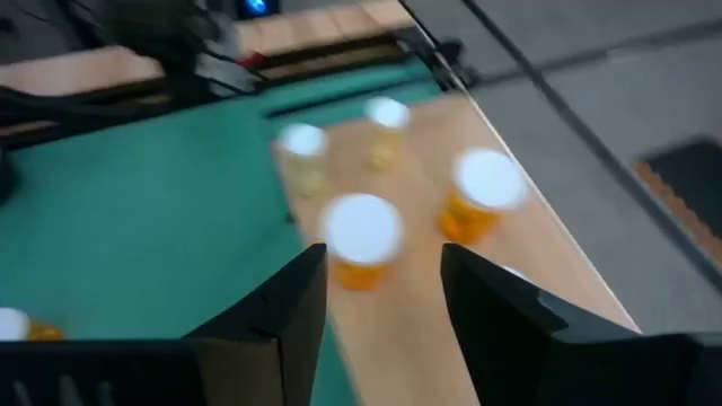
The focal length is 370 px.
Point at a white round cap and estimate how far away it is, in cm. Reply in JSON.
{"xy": [362, 226], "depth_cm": 21.3}
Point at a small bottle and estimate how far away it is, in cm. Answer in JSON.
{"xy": [389, 114], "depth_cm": 26.5}
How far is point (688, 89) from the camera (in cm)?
179.9
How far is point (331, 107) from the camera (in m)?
0.549
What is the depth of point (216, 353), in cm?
3.8
